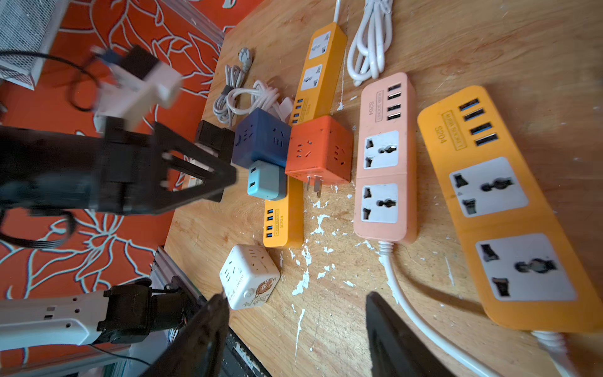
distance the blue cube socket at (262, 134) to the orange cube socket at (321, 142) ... 7.9cm
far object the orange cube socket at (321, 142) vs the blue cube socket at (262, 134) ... the blue cube socket
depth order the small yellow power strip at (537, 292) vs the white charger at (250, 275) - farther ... the white charger
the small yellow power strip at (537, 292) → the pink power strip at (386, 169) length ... 11.9cm
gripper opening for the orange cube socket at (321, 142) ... 7.7cm
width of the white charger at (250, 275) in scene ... 7.5cm
